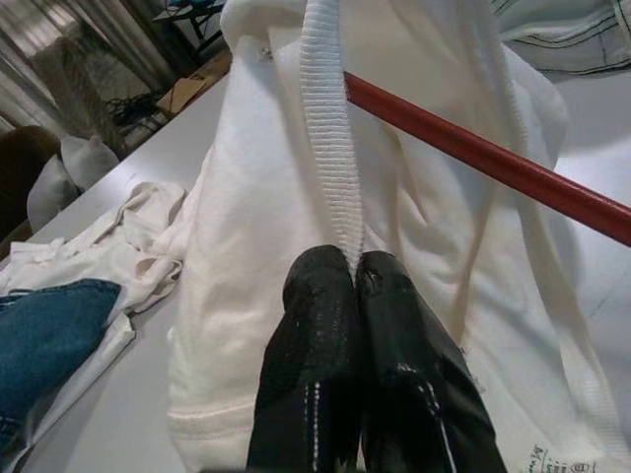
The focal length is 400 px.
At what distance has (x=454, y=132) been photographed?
0.316 feet

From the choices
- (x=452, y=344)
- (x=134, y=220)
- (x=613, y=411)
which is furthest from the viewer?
(x=134, y=220)

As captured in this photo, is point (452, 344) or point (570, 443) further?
point (570, 443)

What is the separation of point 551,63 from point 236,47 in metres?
0.249

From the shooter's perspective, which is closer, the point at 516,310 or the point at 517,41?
the point at 516,310

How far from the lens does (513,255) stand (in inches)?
5.38

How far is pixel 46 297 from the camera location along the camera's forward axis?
0.341m

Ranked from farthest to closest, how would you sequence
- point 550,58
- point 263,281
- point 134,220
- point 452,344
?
point 134,220, point 550,58, point 263,281, point 452,344

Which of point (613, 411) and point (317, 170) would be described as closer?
point (317, 170)

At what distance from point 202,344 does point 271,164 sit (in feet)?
0.202

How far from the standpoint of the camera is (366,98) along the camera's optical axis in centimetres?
10.1

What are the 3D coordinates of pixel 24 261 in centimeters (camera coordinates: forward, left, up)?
(52.2, 38.1, -2.7)

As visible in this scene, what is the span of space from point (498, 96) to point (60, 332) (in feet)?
1.141

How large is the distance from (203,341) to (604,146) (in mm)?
250

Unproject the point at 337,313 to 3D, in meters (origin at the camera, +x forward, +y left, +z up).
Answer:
(0.067, -0.003, -0.012)

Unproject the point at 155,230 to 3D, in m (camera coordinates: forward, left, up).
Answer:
(0.427, 0.172, 0.011)

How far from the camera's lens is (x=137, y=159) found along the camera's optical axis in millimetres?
656

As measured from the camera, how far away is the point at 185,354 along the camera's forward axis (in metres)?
0.132

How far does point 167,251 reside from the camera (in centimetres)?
37.1

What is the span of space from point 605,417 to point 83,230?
593 mm

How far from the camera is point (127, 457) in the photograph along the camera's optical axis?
0.255 meters

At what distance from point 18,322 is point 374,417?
364mm

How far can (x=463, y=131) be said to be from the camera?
0.097 metres
